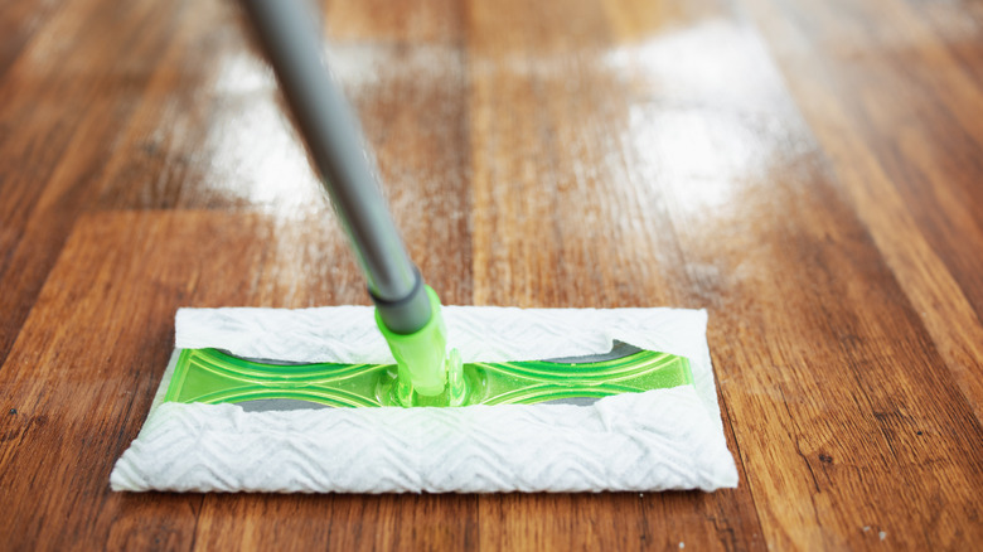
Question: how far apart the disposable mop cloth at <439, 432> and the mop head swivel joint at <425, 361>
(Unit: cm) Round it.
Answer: around 4 cm

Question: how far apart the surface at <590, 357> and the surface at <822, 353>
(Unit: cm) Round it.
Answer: around 13 cm

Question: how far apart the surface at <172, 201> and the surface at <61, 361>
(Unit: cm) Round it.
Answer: around 13 cm

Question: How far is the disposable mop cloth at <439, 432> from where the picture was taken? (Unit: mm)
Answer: around 435 mm

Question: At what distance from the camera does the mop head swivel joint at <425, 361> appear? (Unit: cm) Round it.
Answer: around 43 cm

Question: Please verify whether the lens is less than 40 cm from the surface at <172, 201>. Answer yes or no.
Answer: no

